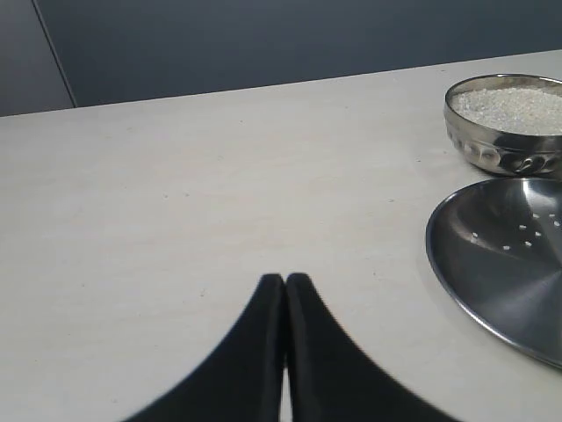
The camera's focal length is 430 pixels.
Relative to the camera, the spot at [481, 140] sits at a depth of 392mm.
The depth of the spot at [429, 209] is 402mm.
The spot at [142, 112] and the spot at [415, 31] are 595mm apart.
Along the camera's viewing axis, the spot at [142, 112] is 624mm out.
